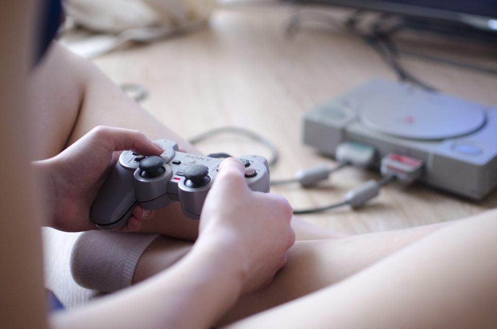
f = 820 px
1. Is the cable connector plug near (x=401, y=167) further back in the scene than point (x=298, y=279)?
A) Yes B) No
A
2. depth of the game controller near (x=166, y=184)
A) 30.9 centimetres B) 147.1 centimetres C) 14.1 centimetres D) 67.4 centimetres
D
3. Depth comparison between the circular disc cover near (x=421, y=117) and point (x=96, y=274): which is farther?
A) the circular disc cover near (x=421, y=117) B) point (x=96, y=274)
A
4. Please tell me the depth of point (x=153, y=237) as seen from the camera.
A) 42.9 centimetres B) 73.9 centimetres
B
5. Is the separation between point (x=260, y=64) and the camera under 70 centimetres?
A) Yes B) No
B
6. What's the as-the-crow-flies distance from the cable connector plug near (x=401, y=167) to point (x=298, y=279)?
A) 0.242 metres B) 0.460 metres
A
